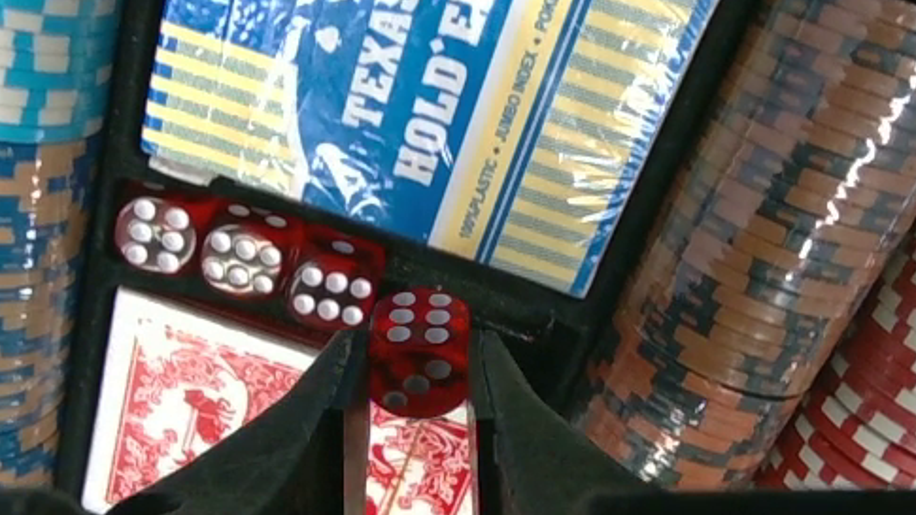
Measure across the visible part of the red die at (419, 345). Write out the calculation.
Actual size ≈ 2.4 cm
Endpoints: (419, 289), (419, 417)
Size in the image = 417 - 289 = 128 px
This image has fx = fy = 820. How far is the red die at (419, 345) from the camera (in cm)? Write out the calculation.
Distance = focal length * actual size / size in the image = 820 * 2.4 / 128 = 15.4 cm
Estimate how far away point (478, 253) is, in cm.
15.8
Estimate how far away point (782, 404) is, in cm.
14.7
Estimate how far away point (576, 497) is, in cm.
7.6
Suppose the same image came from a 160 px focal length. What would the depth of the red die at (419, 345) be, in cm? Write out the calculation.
Distance = focal length * actual size / size in the image = 160 * 2.4 / 128 = 3.0 cm
